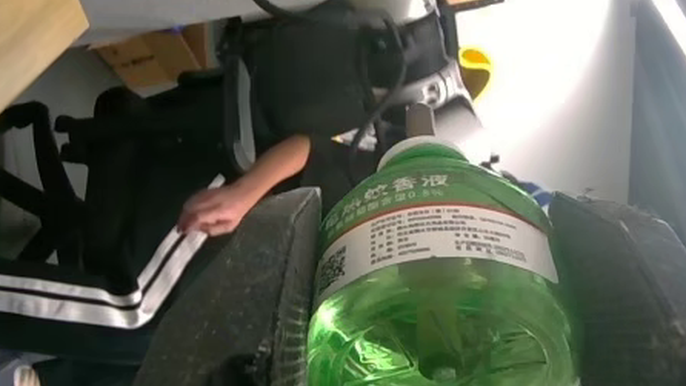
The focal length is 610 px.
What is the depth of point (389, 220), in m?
0.088
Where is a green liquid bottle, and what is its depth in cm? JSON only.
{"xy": [439, 325], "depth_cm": 8.4}
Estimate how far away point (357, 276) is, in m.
0.083
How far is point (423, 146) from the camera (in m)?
0.124
